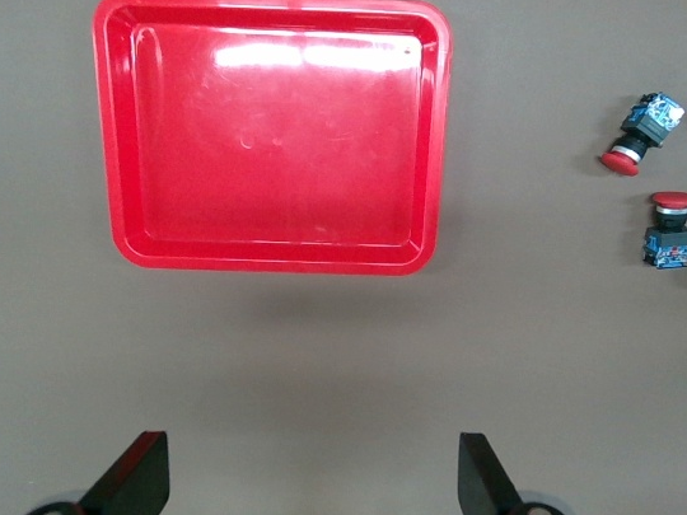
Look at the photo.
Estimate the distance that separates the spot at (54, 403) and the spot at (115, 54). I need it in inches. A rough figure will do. About 16 inches
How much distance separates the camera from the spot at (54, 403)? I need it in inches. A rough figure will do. About 24 inches
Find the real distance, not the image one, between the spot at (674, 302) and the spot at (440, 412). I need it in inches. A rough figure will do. About 12 inches
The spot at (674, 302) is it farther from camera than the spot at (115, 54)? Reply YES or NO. YES
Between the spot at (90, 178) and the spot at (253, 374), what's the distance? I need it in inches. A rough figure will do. About 11 inches
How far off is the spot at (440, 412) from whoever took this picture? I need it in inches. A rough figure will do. About 24 inches
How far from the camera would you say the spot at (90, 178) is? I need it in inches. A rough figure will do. About 20 inches
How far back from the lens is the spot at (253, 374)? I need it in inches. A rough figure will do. About 23 inches
